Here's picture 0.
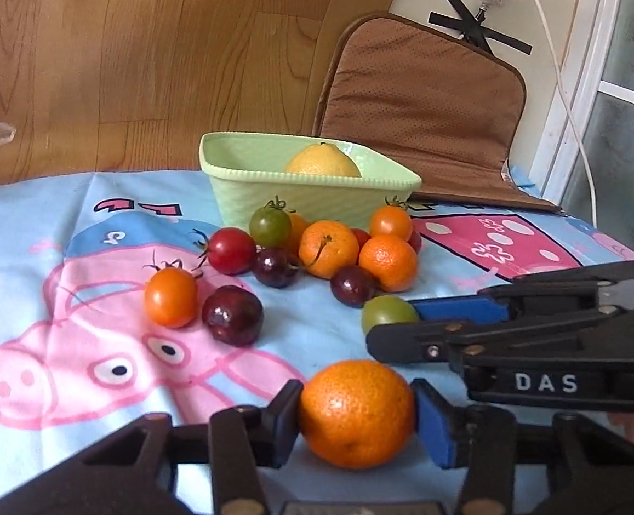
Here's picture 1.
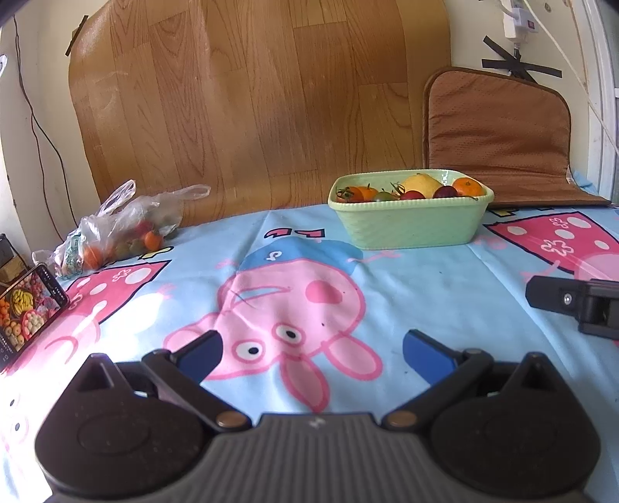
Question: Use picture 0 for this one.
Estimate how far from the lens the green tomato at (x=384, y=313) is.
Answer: ~0.190 metres

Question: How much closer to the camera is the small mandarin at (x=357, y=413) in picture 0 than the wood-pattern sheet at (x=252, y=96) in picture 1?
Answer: 0.297 metres

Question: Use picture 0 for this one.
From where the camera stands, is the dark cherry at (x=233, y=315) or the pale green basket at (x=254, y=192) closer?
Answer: The dark cherry

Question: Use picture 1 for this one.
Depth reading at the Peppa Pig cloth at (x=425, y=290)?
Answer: ~0.212 metres

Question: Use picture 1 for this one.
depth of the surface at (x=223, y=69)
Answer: ~0.387 metres

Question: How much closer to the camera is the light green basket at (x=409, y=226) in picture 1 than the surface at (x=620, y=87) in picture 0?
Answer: 0.280 metres

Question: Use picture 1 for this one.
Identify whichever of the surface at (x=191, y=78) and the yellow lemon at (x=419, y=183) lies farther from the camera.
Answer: The surface at (x=191, y=78)

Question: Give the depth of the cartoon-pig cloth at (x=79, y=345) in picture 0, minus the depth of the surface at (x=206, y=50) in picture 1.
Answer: -0.198 metres

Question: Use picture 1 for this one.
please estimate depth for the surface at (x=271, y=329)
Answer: ~0.198 metres

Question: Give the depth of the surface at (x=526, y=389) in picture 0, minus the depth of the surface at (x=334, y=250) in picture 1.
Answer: -0.188 metres

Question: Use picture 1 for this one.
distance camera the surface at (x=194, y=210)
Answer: ~0.481 metres

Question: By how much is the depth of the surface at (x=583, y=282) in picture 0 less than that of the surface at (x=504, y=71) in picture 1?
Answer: 0.201 metres

